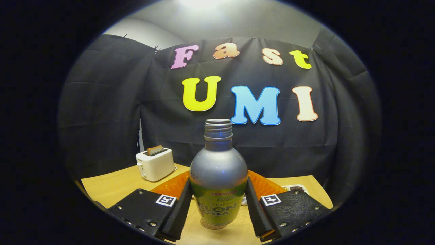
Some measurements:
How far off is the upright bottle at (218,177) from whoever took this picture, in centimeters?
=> 9.1 centimeters
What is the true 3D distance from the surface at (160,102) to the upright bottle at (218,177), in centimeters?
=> 95.0 centimeters
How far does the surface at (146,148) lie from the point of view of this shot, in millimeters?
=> 891 millimeters
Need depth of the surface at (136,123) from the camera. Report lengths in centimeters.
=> 82.8 centimeters
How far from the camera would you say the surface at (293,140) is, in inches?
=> 23.2 inches
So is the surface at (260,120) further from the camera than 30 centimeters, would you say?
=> yes
